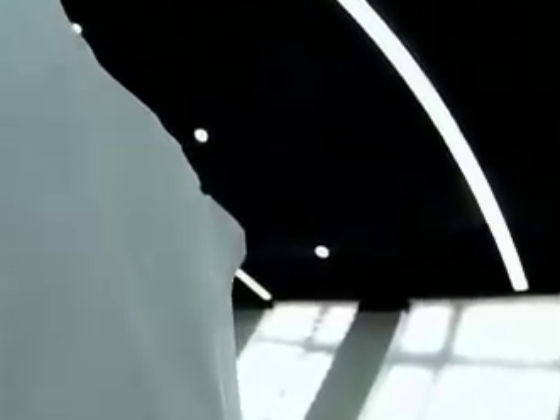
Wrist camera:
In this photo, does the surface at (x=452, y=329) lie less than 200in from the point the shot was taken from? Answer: yes
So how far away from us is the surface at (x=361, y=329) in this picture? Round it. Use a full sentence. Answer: Relative to the camera, the surface at (x=361, y=329) sits at a depth of 356cm.
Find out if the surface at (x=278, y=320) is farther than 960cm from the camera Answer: no
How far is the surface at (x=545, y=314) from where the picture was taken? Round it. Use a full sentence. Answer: Along the camera's viewing axis, the surface at (x=545, y=314) is 218cm out.
